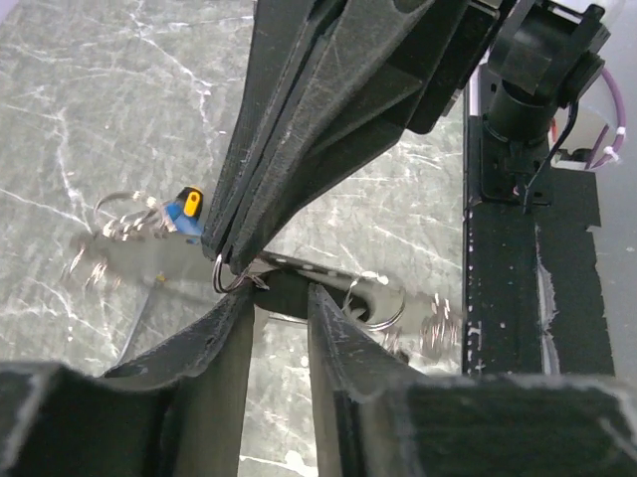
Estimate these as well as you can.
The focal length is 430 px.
Which is at a greater distance from the camera, point x=144, y=407 or point x=89, y=207? Answer in a sentence. -> It's point x=89, y=207.
Which is at a greater distance from the camera, point x=102, y=395 or point x=299, y=82? Answer in a sentence. -> It's point x=299, y=82.
Which is at a greater distance from the camera, point x=446, y=82 or point x=337, y=342? Answer in a sentence. -> It's point x=446, y=82.
Give the depth of point x=205, y=83 relative to the camera. I need it in millimetres. Tell me briefly. -> Estimated at 558 millimeters.
Measure how far point x=446, y=82 and point x=102, y=395 are from each other. I need it in millimetres. Tell me briefly. -> 131 millimeters or so.
Roughly how far is point x=337, y=342 from point x=205, y=83 in the actual scene (millimetres)? Tell me briefly. -> Somewhere around 539 millimeters.
Measure how far point x=89, y=207 and point x=144, y=407 are from each other. I need it in millimetres. Tell me briefly. -> Looks like 493 millimeters.
